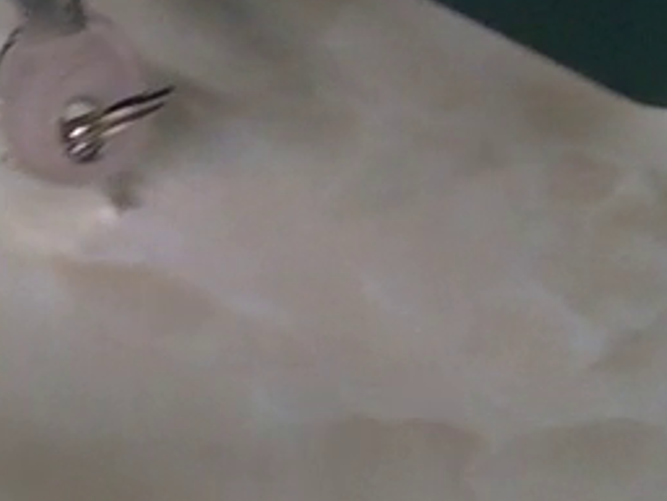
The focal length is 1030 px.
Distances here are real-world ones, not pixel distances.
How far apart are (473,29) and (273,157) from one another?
3.2cm

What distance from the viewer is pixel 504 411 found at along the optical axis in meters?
0.133

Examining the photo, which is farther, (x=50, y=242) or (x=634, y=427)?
(x=634, y=427)

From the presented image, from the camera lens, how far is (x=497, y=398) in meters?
0.133

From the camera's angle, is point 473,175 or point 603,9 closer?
point 603,9

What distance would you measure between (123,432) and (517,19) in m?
0.066

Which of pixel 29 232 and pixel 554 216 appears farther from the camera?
pixel 554 216

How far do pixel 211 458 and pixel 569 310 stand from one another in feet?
0.164

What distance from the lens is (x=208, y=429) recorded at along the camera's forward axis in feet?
0.399

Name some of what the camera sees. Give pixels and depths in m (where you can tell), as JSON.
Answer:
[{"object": "key", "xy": [50, 94]}, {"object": "small ring", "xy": [118, 120]}, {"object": "table", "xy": [382, 367], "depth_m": 0.129}]

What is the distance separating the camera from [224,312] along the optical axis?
12.3cm

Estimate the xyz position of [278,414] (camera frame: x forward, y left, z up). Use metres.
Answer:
(0.124, 0.007, -0.020)

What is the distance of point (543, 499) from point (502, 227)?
1.36 inches

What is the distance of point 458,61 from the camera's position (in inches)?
5.35

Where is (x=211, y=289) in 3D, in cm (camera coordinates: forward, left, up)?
(12.3, 1.5, -0.5)

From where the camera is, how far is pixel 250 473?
0.402 ft

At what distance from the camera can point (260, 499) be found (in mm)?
123

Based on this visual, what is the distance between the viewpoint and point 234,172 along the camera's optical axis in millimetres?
126
